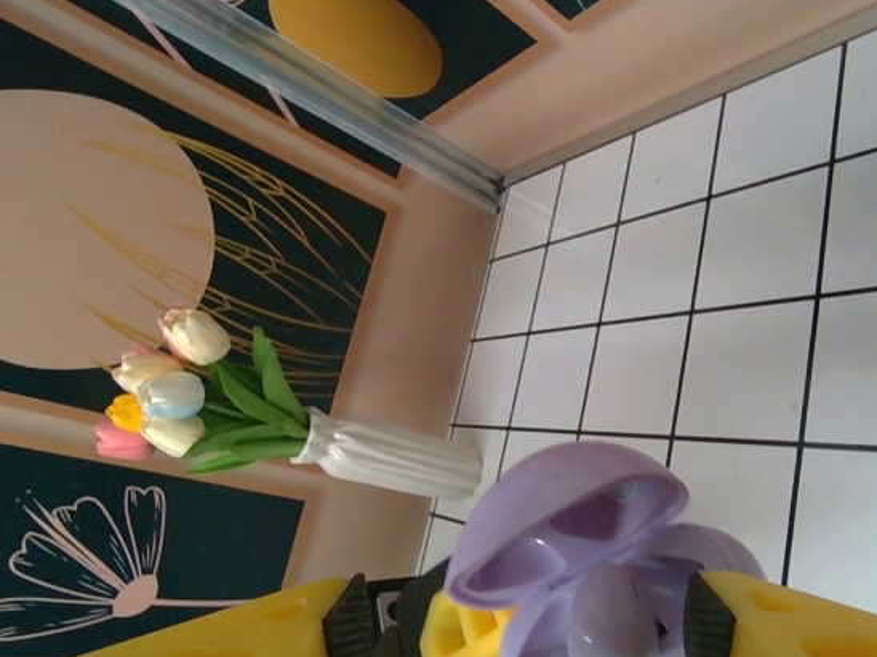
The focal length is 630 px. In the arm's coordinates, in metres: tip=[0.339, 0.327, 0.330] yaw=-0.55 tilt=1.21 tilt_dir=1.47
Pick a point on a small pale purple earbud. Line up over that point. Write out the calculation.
Small pale purple earbud: at (613, 624)
Where the gripper would land: (592, 617)
Gap right in the picture ≈ 0.004 m
Gap up in the picture ≈ -0.001 m
Picture right, in the arm's axes = (cos(yaw), sin(yaw)) = (cos(-0.55), sin(-0.55)) = (0.853, -0.523)
Picture up, in the arm's axes = (-sin(yaw), cos(yaw)) = (0.523, 0.853)
Move = gap right · picture right + gap up · picture up = 0.004 · (0.853, -0.523) + (-0.001) · (0.523, 0.853) = (0.003, -0.003) m
New position = tip + move = (0.339, 0.327) + (0.003, -0.003) = (0.342, 0.324) m
Length of the move = √(0.003² + (-0.003)²) = 0.004 m
Lined up before the move (within 0.02 m)? 0.004 < 0.02, so yes
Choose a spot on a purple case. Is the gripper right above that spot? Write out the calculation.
Purple case: at (578, 507)
Where the gripper would land: (592, 617)
Gap right in the picture ≈ 0.001 m
Gap up in the picture ≈ 0.018 m
Picture right, in the arm's axes = (cos(yaw), sin(yaw)) = (cos(-0.55), sin(-0.55)) = (0.853, -0.523)
Picture up, in the arm's axes = (-sin(yaw), cos(yaw)) = (0.523, 0.853)
Move = gap right · picture right + gap up · picture up = 0.001 · (0.853, -0.523) + 0.018 · (0.523, 0.853) = (0.010, 0.015) m
New position = tip + move = (0.339, 0.327) + (0.010, 0.015) = (0.349, 0.342) m
Length of the move = √(0.010² + 0.015²) = 0.018 m
Lined up (within 0.02 m)? 0.018 < 0.02, so yes
